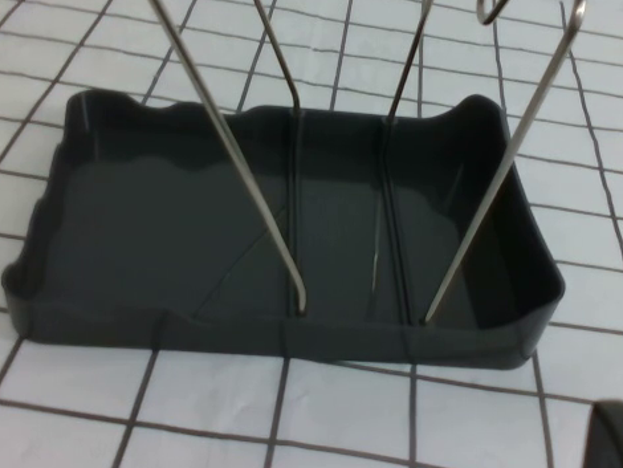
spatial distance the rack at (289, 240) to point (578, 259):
14.7 centimeters
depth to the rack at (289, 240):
38.8 centimeters
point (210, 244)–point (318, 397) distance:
9.5 centimeters
